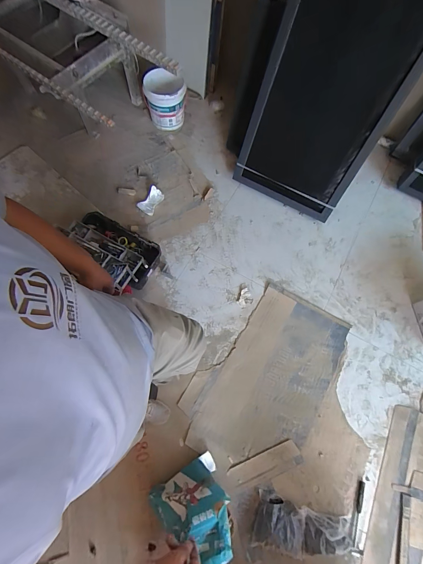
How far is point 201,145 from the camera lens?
76.07 inches

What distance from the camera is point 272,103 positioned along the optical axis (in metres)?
1.535

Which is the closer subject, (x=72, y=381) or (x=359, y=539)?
(x=72, y=381)

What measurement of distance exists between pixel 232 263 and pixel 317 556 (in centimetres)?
135.7

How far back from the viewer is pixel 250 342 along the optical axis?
1500 millimetres

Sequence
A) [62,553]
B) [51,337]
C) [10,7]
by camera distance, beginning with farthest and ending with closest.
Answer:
[10,7] > [62,553] > [51,337]

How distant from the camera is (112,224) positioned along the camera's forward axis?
1.599m

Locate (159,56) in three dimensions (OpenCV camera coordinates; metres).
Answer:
(-0.273, -1.188, 1.509)

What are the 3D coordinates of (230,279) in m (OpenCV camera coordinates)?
(0.108, -0.017, 1.622)

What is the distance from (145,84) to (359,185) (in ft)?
5.112

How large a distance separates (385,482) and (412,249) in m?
1.251

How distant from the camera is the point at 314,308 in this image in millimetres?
1576

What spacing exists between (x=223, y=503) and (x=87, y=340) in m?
1.082

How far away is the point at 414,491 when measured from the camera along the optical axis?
1.274 meters

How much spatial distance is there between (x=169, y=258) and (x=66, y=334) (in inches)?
55.23

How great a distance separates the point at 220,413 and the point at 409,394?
3.094ft

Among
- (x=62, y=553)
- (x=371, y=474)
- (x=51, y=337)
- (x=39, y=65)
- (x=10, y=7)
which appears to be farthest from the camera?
(x=10, y=7)

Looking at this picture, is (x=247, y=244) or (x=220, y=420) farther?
(x=247, y=244)

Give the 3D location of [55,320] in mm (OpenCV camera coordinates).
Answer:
(-140, 34, 257)

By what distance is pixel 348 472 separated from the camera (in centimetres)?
129.2

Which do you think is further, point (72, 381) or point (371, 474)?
point (371, 474)

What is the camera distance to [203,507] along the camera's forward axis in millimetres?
1037

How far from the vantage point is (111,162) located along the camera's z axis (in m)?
1.889
